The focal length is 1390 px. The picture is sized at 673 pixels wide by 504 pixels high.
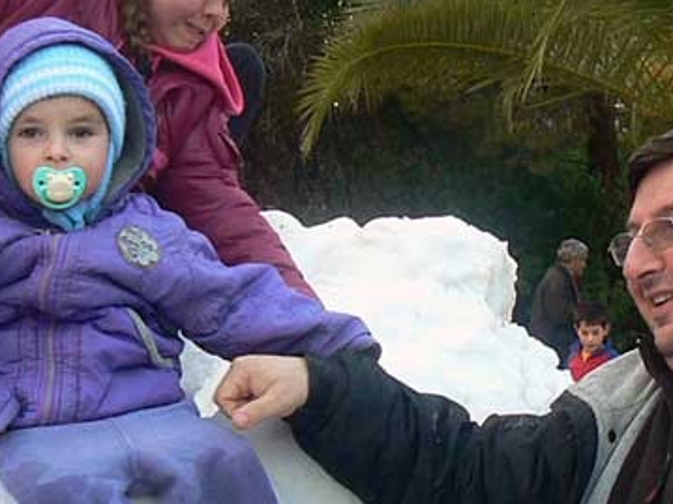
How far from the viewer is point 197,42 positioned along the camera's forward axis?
2.67 m

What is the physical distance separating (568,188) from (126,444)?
11710mm

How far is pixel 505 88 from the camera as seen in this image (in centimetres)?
894

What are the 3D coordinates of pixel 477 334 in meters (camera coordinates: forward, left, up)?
(4.72, -0.48, -0.28)

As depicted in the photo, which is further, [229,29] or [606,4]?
[229,29]

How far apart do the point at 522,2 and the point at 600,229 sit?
5.44 m

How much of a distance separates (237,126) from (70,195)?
1153 millimetres

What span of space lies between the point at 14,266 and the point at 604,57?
6.70 metres

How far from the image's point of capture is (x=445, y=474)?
236cm

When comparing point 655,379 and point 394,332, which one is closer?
point 655,379

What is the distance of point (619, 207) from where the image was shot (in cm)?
1367

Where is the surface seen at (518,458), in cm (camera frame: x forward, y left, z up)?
(238, -32, -36)

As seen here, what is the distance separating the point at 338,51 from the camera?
340 inches

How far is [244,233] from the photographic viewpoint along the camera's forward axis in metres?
2.66

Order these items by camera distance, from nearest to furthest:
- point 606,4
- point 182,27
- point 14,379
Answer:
1. point 14,379
2. point 182,27
3. point 606,4

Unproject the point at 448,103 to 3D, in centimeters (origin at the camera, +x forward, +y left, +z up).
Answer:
(1309, -106, 138)

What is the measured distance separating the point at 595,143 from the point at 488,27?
6.16 meters

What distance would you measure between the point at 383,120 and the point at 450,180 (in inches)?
34.0

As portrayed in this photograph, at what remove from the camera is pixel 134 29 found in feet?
8.60

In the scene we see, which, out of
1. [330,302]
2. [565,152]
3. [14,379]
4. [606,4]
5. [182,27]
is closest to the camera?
[14,379]

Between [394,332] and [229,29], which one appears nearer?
[394,332]

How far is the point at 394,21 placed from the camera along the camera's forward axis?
8.50m

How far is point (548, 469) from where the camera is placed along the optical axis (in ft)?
7.79
